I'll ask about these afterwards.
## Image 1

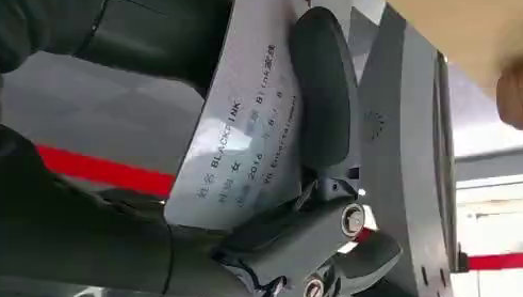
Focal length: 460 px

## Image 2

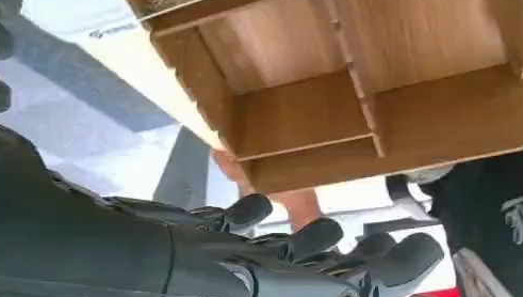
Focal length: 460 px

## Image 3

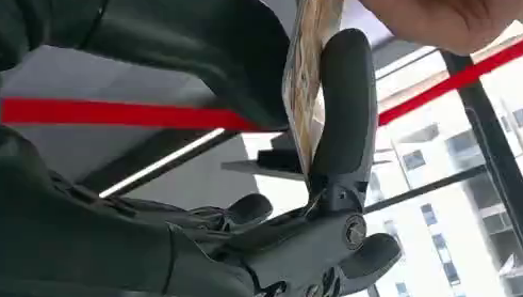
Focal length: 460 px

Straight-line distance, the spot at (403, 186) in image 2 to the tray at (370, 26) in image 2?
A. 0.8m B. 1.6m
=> A
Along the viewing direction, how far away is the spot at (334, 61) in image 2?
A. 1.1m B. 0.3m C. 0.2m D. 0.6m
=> B
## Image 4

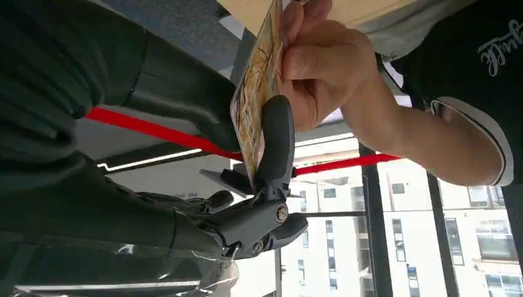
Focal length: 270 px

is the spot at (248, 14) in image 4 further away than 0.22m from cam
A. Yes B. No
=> A
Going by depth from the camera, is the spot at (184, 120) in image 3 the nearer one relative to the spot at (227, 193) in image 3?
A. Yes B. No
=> A
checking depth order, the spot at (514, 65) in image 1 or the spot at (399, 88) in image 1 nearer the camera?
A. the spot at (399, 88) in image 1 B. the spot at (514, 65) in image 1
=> B
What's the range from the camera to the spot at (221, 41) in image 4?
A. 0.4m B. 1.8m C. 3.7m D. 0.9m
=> B
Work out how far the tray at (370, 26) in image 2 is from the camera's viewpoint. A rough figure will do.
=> 0.3m.
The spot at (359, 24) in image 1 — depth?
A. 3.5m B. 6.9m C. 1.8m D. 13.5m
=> C
